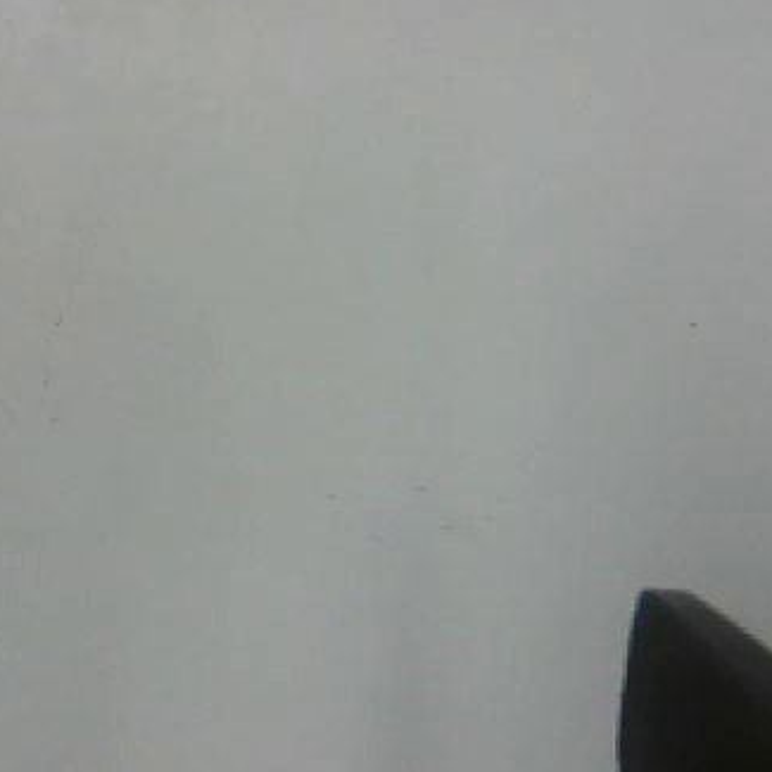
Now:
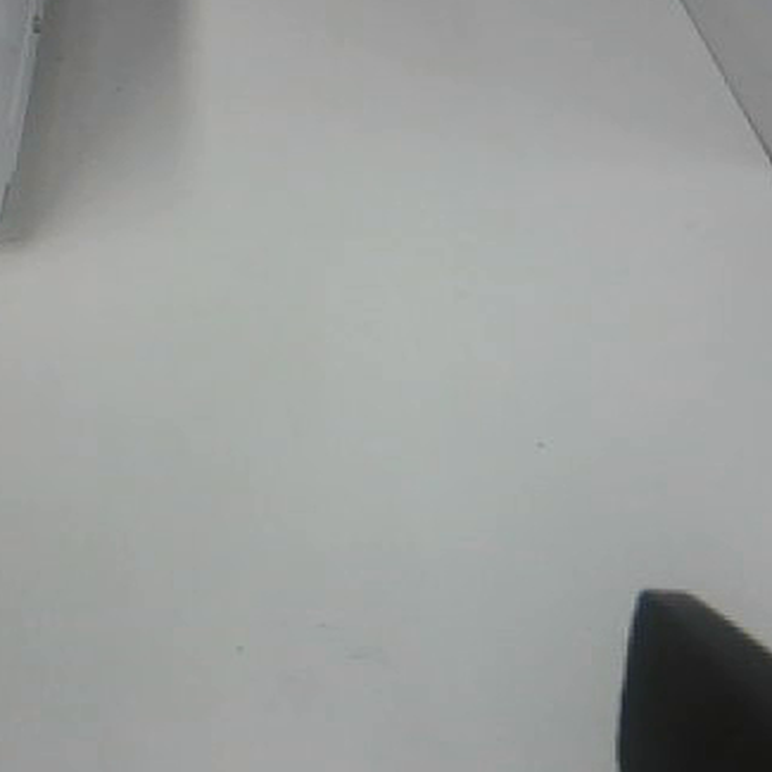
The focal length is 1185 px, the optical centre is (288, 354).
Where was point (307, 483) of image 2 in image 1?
[437, 336]
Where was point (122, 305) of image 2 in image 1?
[267, 65]
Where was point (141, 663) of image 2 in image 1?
[234, 510]
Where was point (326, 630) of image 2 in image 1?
[427, 511]
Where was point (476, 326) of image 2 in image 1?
[662, 170]
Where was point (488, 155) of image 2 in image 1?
out of view
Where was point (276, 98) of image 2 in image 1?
out of view
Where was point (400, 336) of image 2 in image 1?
[573, 167]
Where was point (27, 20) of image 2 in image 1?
out of view
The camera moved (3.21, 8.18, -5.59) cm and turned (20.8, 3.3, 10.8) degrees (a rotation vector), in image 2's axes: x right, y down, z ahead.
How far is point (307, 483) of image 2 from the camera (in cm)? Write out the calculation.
Match in image 1: (437, 336)
Lens distortion: small
With the camera's turn undone = (437, 336) rotated by (-20.8, -3.3, -10.8) degrees = (410, 756)
Parallax in y = 756 - 483 = 273 px
Pixels from centre = 756 - 354 = 402 px
Depth = (focal length × move down - pixels from centre × move ahead) / parallax = (1185 × 8.18 - 402 × (-5.59)) / 273 = (9693.3 - (-2247.18)) / 273 = 11940.48 / 273 = 43.7 cm
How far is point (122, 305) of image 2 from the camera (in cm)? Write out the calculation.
Match in image 1: (267, 65)
Lens distortion: small
With the camera's turn undone = (267, 65) rotated by (-20.8, -3.3, -10.8) degrees = (187, 514)
Parallax in y = 514 - 305 = 209 px
Pixels from centre = 514 - 354 = 160 px
Depth = (focal length × move down - pixels from centre × move ahead) / parallax = (1185 × 8.18 - 160 × (-5.59)) / 209 = (9693.3 - (-894.4)) / 209 = 10587.7 / 209 = 50.7 cm
